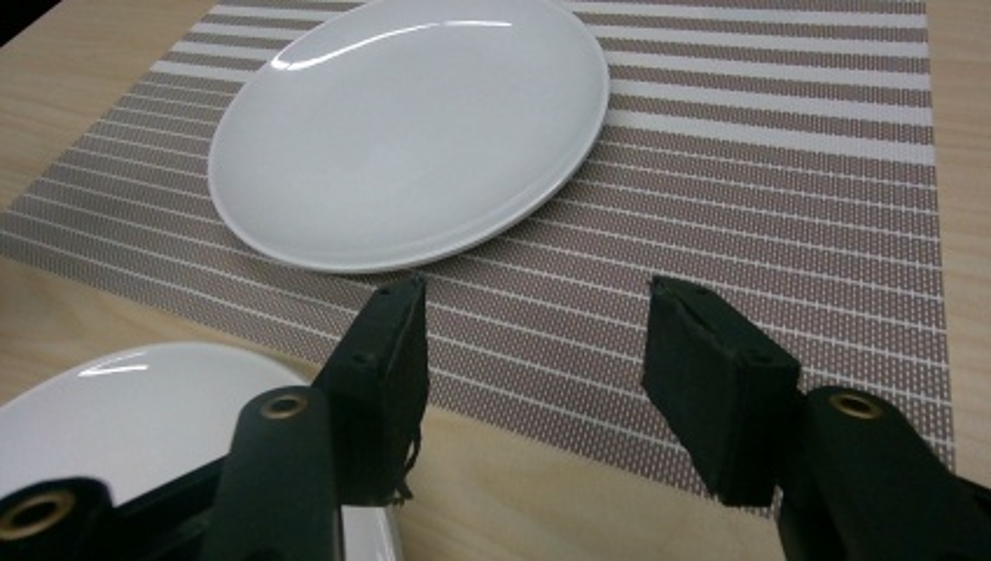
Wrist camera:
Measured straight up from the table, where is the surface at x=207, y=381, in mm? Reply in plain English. The surface at x=207, y=381 is 20 mm above the table.
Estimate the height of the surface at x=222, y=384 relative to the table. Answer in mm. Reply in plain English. Relative to the table, the height of the surface at x=222, y=384 is 19 mm.
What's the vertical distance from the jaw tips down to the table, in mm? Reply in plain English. To bring its tips level with the table, the hand must descend 76 mm.
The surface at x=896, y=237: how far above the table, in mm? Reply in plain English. Measured up from the table, the surface at x=896, y=237 is at 0 mm.
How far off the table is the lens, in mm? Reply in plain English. The lens's height over the table is 175 mm.
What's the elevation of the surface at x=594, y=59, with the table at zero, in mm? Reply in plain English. Relative to the table, the height of the surface at x=594, y=59 is 18 mm.
